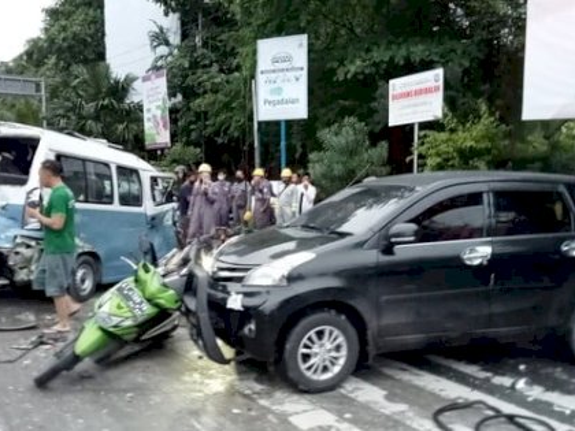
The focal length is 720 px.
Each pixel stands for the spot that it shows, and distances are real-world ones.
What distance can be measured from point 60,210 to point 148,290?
157cm

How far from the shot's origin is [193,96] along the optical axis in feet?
86.4

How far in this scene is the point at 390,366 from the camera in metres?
6.43

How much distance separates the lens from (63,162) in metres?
9.31

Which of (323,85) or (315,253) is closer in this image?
(315,253)

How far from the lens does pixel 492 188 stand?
618 cm

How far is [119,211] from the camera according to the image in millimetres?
10222

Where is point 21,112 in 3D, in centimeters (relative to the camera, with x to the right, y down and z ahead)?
(-1265, -488, 3441)

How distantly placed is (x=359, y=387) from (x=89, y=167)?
553 cm

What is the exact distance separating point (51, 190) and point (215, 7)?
22.4m

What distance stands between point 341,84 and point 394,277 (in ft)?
42.6

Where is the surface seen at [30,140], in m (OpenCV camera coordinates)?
(-3.22, -0.94, 9.08)

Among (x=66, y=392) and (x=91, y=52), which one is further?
(x=91, y=52)

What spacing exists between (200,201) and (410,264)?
7.70 metres

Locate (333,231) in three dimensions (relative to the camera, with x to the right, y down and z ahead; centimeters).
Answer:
(38, 14, 599)

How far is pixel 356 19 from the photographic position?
18.1 meters

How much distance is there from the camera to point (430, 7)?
56.0 feet

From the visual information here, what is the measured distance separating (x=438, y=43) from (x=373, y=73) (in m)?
1.58

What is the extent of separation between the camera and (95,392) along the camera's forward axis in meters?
5.67

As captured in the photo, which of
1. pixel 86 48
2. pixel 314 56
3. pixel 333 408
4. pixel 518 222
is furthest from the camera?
pixel 86 48

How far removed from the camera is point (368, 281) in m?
5.61

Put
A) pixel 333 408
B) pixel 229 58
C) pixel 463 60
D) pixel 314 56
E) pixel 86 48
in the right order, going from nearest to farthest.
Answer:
pixel 333 408 → pixel 463 60 → pixel 314 56 → pixel 229 58 → pixel 86 48

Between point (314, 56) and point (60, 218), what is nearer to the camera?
point (60, 218)
